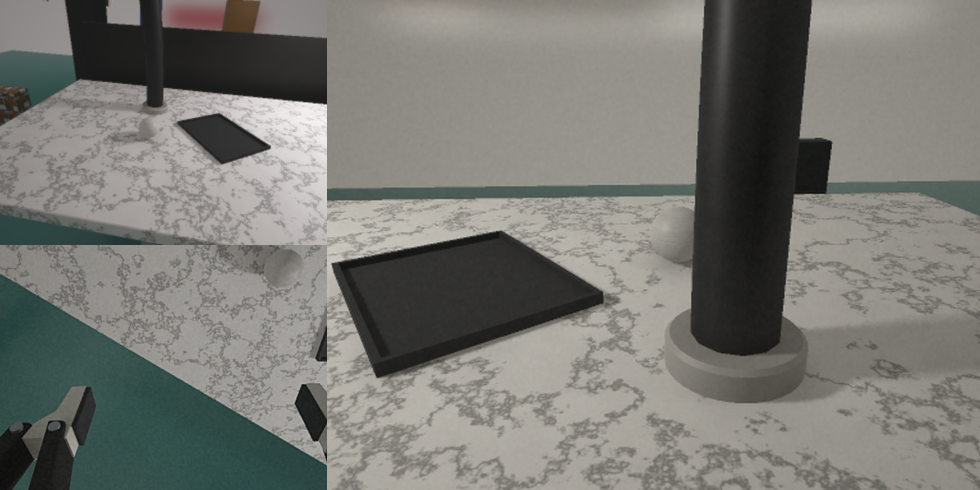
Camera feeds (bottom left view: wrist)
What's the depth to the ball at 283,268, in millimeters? Approximately 338 mm.
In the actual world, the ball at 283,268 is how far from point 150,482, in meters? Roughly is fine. Approximately 2.37 m.
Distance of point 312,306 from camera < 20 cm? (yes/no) No.
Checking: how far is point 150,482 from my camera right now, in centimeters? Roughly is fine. Approximately 239 cm.
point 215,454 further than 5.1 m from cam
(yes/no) No.
